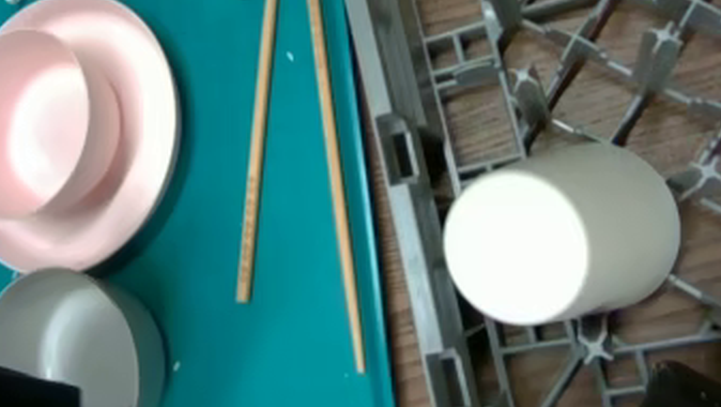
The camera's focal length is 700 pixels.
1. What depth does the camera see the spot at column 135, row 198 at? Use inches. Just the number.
16.4
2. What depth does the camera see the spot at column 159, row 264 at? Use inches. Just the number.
16.7
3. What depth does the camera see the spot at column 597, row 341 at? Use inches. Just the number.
12.6
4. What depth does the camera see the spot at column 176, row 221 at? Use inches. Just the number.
16.6
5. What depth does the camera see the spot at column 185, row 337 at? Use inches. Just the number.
16.3
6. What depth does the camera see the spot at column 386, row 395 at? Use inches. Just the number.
14.2
